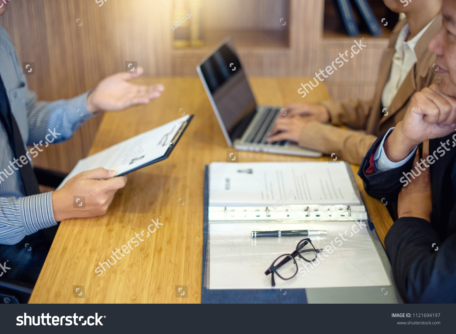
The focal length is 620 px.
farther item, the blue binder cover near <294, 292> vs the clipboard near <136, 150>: clipboard
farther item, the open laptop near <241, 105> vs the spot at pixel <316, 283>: open laptop near <241, 105>
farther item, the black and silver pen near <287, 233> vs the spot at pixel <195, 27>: spot at pixel <195, 27>
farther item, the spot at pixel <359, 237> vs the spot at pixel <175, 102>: spot at pixel <175, 102>
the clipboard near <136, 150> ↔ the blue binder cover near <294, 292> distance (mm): 429
